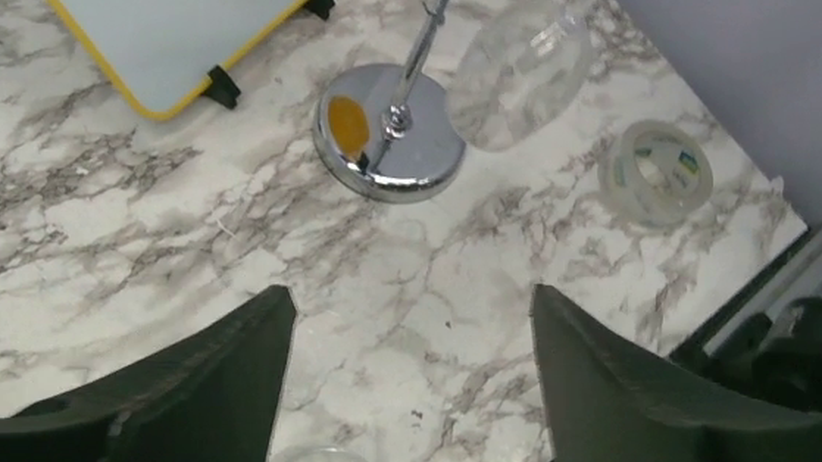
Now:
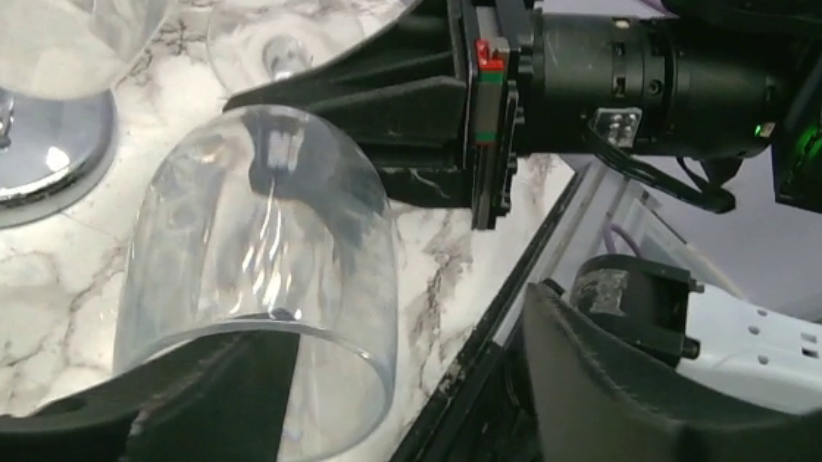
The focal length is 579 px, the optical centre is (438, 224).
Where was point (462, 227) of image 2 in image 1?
[692, 256]
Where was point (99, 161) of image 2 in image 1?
[452, 172]
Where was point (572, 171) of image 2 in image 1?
[805, 226]
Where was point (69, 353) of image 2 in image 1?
[428, 284]
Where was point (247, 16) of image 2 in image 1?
hidden
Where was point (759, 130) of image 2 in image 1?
moved
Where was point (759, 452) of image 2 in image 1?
on the gripper
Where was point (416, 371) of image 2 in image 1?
hidden
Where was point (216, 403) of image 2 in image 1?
on the gripper
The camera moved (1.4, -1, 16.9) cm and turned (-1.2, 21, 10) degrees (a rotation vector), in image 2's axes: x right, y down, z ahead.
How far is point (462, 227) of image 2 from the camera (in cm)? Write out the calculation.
Same point in image 1: (692, 256)
Lens distortion: small
With the camera's turn undone = (692, 256) rotated by (1.2, -21, -10) degrees = (467, 218)
Shift in y = 218 − 227 = -9 px, too small to triangulate
Depth by eye ≈ 49.2 cm
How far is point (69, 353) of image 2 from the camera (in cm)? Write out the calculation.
Same point in image 1: (428, 284)
Lens distortion: small
With the camera's turn undone = (428, 284) rotated by (1.2, -21, -10) degrees = (216, 296)
Shift in x = 216 − 69 = 147 px
Pixels from centre = 216 − 438 = -222 px
Depth = (focal length × move right − pixels from centre × move ahead) ÷ shift = (579 × 1.4 − (-222) × 16.9) ÷ 147 = (810.6 − (-3751.8)) ÷ 147 = 4562.4 ÷ 147 = 31.0 cm
